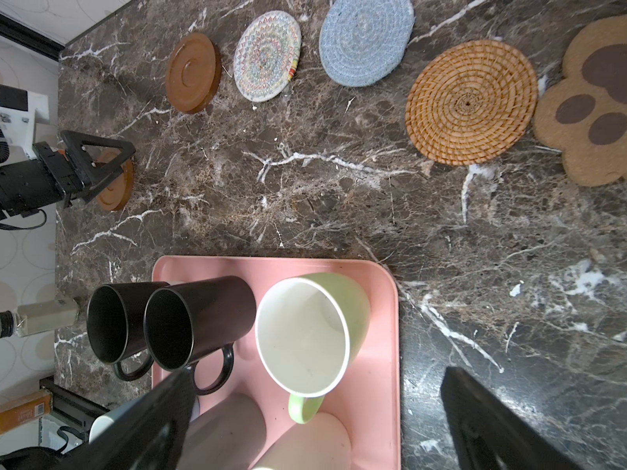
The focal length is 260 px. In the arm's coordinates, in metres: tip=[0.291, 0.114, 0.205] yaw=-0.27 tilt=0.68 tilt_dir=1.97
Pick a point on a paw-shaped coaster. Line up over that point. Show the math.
Paw-shaped coaster: at (614, 114)
Spot straight below the gripper: (399, 297)
Offset right in the image ≈ 0.160 m
Offset up in the image ≈ 0.139 m
Image right, in the arm's axes = (cos(yaw), sin(yaw)) = (cos(-0.27), sin(-0.27)) = (0.964, -0.267)
Image up, in the arm's axes = (-sin(yaw), cos(yaw)) = (0.267, 0.964)
Move = offset right * image right + offset up * image up = 0.160 * (0.964, -0.267) + 0.139 * (0.267, 0.964) = (0.191, 0.091) m
Target = tip + move = (0.291, 0.114) + (0.191, 0.091) = (0.482, 0.205) m
Length of the move = sqrt(0.191^2 + 0.091^2) = 0.212 m
Lined up already (within 0.02 m)? 0.212 >= 0.02, so no
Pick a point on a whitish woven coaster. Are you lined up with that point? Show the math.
Whitish woven coaster: at (267, 53)
Spot straight below the gripper: (399, 297)
Offset right in the image ≈ -0.159 m
Offset up in the image ≈ 0.280 m
Image right, in the arm's axes = (cos(yaw), sin(yaw)) = (cos(-0.27), sin(-0.27)) = (0.964, -0.267)
Image up, in the arm's axes = (-sin(yaw), cos(yaw)) = (0.267, 0.964)
Move = offset right * image right + offset up * image up = -0.159 * (0.964, -0.267) + 0.280 * (0.267, 0.964) = (-0.079, 0.312) m
Target = tip + move = (0.291, 0.114) + (-0.079, 0.312) = (0.212, 0.426) m
Length of the move = sqrt((-0.079)^2 + 0.312^2) = 0.322 m
Lined up (within 0.02 m)? 0.322 >= 0.02, so no
